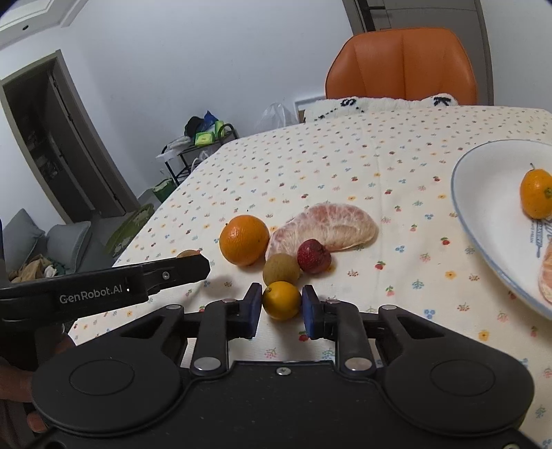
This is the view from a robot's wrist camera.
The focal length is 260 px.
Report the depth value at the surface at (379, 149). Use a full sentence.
Judging by eye, the surface at (379, 149) is 30 cm from the camera.
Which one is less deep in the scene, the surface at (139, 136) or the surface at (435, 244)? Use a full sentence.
Of the surface at (435, 244) and the surface at (139, 136), the one nearer the lens is the surface at (435, 244).
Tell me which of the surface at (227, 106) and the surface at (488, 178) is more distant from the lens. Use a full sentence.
Ranking the surface at (227, 106) and the surface at (488, 178) by depth, the farther comes out as the surface at (227, 106).
